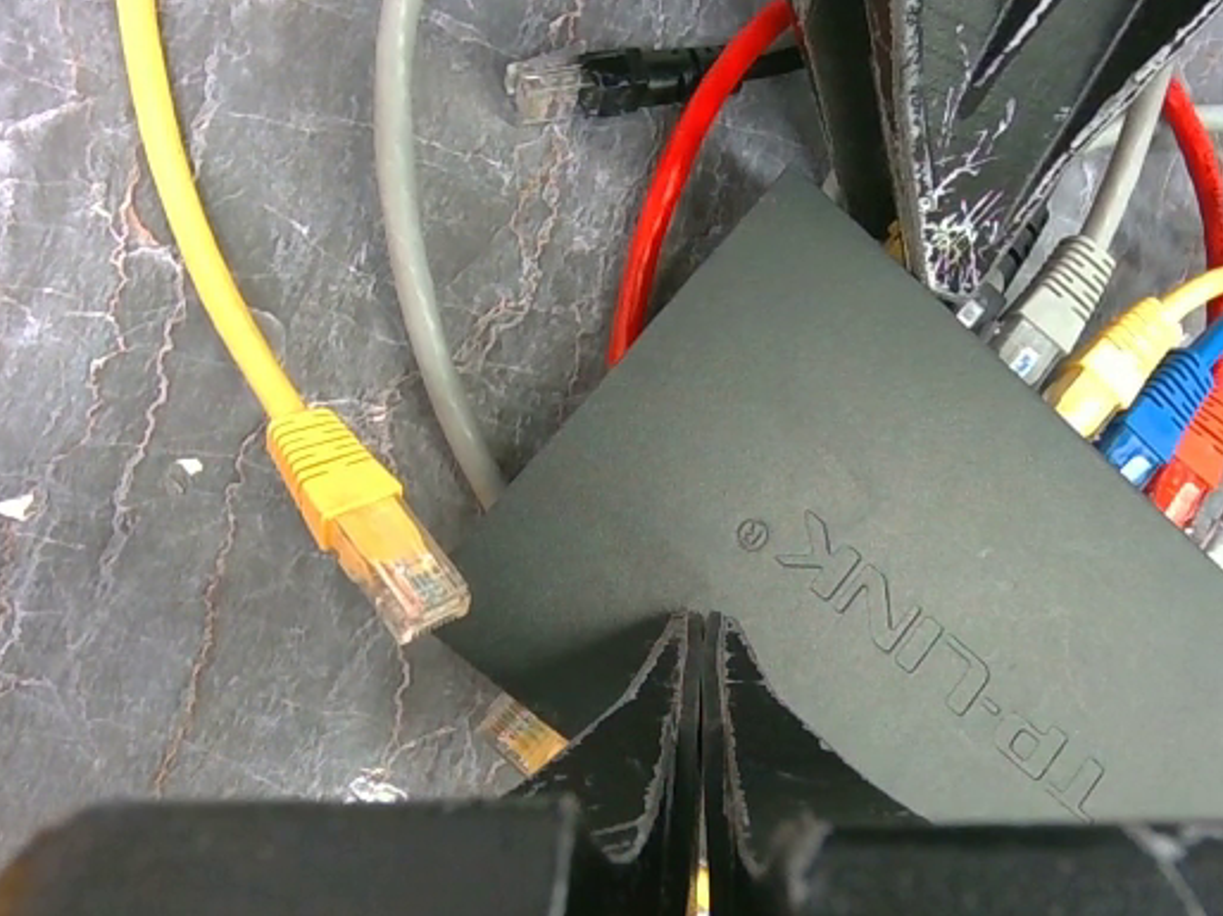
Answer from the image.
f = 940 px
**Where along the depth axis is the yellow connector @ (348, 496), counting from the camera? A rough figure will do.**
About 143 mm

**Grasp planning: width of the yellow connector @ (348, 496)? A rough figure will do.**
About 14 mm

